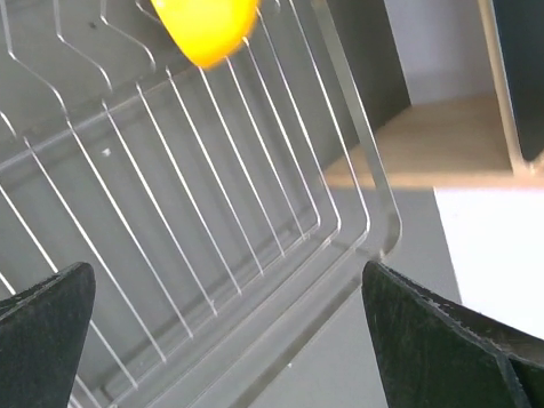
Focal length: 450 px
How far do you reckon point column 420, row 344 is from point column 122, row 327?
1) 12.1 inches
2) 5.6 inches
1
Estimate how far from the lens point column 281, row 47 is.
1) 36.7 inches
2) 18.0 inches
2
Point column 116, row 351 to point column 142, row 237, how far?
1) 2.1 inches
2) 3.8 inches
2
